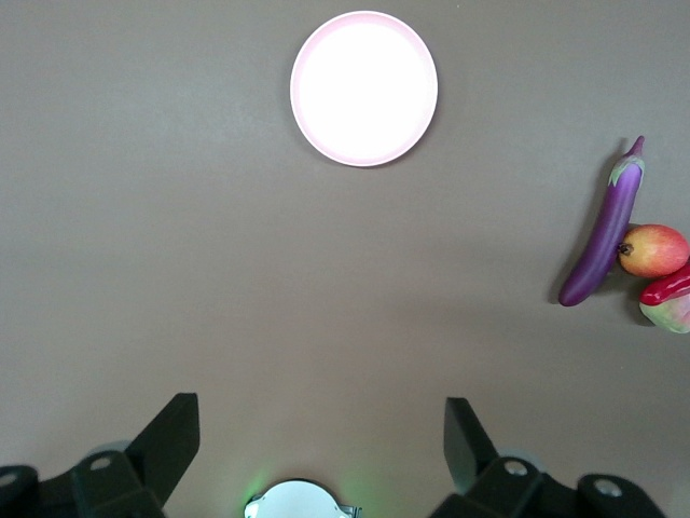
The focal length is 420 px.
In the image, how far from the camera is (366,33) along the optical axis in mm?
554

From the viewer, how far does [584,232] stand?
2.012 feet

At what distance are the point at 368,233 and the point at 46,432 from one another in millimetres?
657

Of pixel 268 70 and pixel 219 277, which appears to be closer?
pixel 268 70

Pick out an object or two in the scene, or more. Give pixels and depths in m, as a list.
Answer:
- pink plate [364, 89]: 0.573 m

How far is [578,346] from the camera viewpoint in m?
0.65

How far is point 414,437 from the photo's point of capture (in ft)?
2.28

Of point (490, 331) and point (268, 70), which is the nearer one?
point (268, 70)

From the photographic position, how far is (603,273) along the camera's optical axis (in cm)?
58.8

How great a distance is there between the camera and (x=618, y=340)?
646mm

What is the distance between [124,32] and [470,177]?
1.736 feet

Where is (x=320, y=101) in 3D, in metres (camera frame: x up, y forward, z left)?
(0.224, 0.579, 0.039)

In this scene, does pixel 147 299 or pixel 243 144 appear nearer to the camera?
pixel 243 144

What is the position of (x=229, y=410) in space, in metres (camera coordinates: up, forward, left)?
(-0.247, 0.699, 0.200)

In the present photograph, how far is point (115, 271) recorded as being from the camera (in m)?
0.66

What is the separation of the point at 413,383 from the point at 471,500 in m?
0.61

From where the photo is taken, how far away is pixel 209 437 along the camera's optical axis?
0.71 meters

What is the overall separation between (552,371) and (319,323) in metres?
0.38
